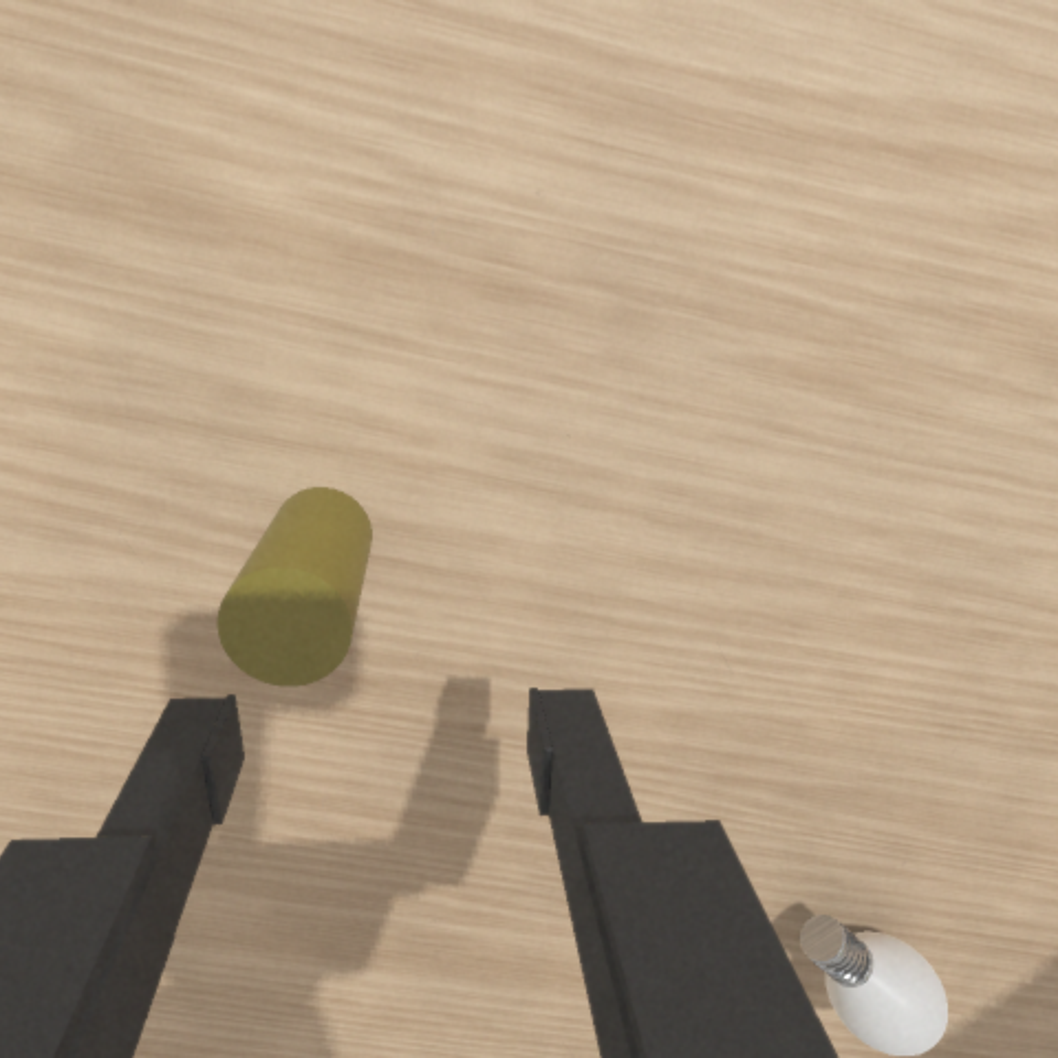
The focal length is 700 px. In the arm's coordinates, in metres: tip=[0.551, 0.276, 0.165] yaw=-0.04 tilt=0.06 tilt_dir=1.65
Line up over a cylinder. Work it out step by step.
Cylinder: at (298, 591)
Spot straight below the gripper: (398, 585)
Gap right in the image ≈ -0.018 m
Gap up in the image ≈ 0.026 m
Image right, in the arm's axes = (cos(yaw), sin(yaw)) = (cos(-0.04), sin(-0.04)) = (0.999, -0.040)
Image up, in the arm's axes = (-sin(yaw), cos(yaw)) = (0.040, 0.999)
Move = gap right * image right + gap up * image up = -0.018 * (0.999, -0.040) + 0.026 * (0.040, 0.999) = (-0.017, 0.027) m
Goal = tip + move = (0.551, 0.276) + (-0.017, 0.027) = (0.534, 0.303) m
Distance to move = sqrt((-0.017)^2 + 0.027^2) = 0.032 m
Lined up before the move (within 0.02 m)? 0.032 >= 0.02, so no
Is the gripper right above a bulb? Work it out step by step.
Bulb: at (878, 986)
Spot straight below the gripper: (398, 585)
Gap right in the image ≈ 0.161 m
Gap up in the image ≈ -0.140 m
Image right, in the arm's axes = (cos(yaw), sin(yaw)) = (cos(-0.04), sin(-0.04)) = (0.999, -0.040)
Image up, in the arm's axes = (-sin(yaw), cos(yaw)) = (0.040, 0.999)
Move = gap right * image right + gap up * image up = 0.161 * (0.999, -0.040) + (-0.140) * (0.040, 0.999) = (0.155, -0.146) m
Goal = tip + move = (0.551, 0.276) + (0.155, -0.146) = (0.706, 0.130) m
Distance to move = sqrt(0.155^2 + (-0.146)^2) = 0.213 m
Lined up (within 0.02 m)? 0.213 >= 0.02, so no
